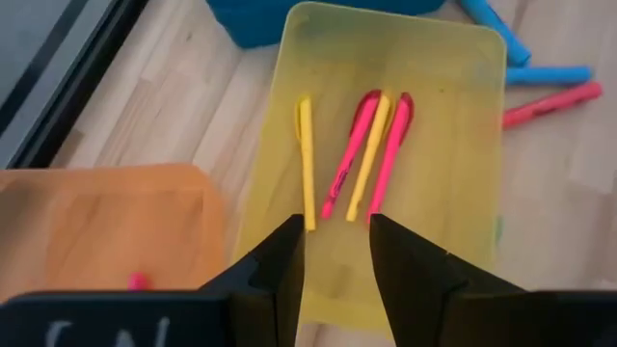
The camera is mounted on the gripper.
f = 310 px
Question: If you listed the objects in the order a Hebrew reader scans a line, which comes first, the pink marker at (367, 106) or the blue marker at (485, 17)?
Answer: The blue marker.

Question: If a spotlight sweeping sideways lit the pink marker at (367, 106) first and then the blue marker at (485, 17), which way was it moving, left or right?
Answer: Right.

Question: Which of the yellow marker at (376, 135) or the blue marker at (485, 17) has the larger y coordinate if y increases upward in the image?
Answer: The blue marker.

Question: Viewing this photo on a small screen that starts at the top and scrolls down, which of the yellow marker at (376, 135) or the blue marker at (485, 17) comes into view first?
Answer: The blue marker.

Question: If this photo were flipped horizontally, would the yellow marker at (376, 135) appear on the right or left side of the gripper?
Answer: Left.

